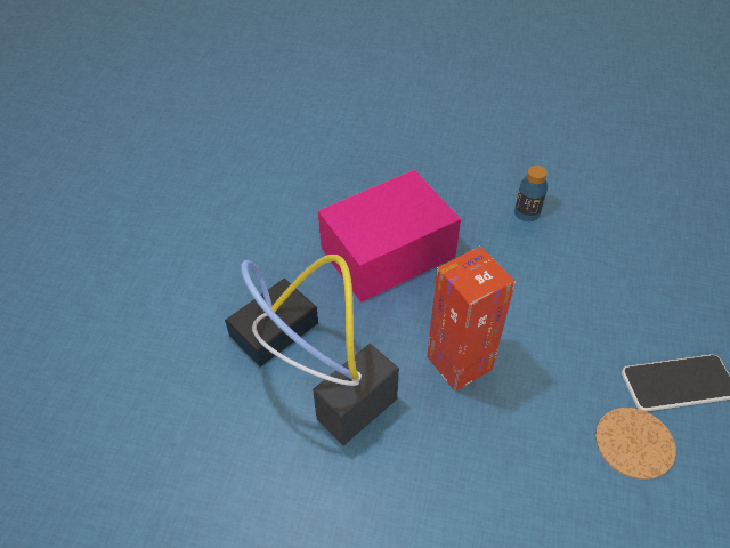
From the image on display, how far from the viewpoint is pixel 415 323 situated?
1055 mm

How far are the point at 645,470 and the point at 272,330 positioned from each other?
531mm

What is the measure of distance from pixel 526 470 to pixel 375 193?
0.472 m

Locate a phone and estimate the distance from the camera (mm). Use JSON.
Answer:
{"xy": [679, 383], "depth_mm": 980}

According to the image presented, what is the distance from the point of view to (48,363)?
101.3 cm

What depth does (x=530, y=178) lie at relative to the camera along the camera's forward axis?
3.687ft

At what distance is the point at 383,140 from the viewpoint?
1.321 metres

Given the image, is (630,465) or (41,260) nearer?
(630,465)

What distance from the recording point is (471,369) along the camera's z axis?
3.144 ft

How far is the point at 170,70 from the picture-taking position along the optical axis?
1.477 meters

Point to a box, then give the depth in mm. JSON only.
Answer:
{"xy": [389, 233], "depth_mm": 1049}

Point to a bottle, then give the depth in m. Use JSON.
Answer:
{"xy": [532, 194], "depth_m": 1.137}

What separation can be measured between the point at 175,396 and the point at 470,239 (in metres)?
0.538

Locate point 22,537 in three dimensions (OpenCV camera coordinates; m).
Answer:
(-0.433, 0.332, 0.853)

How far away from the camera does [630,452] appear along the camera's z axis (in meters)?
0.919

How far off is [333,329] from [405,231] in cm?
18.5

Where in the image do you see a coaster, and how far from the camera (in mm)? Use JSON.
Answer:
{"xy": [635, 443], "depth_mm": 927}

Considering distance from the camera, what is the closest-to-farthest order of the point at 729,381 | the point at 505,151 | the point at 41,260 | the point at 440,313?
the point at 440,313
the point at 729,381
the point at 41,260
the point at 505,151

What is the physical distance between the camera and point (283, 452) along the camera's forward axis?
924 millimetres

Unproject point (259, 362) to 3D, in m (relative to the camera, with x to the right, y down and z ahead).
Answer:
(-0.153, 0.128, 0.995)
